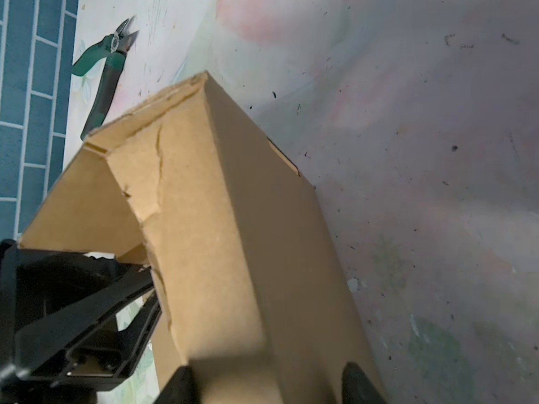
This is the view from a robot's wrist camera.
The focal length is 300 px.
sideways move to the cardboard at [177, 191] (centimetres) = left by 3
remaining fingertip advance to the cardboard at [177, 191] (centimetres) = 3
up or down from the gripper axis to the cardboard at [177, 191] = up
